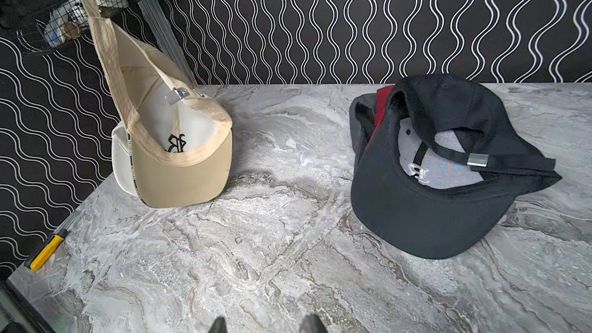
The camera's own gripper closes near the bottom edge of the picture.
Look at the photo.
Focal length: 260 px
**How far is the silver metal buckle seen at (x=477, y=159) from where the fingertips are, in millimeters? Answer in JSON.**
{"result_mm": 380}

